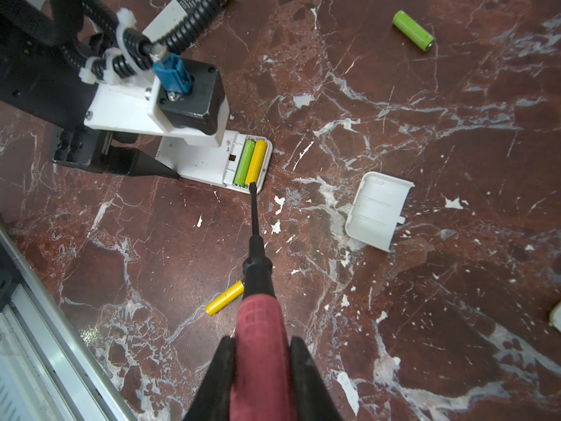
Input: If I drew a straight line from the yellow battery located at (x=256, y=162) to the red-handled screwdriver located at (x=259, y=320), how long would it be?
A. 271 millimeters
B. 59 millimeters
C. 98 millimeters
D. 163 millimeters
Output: D.
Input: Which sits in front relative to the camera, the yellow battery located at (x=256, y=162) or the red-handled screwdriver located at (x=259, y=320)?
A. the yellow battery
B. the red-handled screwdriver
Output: B.
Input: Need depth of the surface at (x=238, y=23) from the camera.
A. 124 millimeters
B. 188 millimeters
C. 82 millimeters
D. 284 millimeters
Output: D.
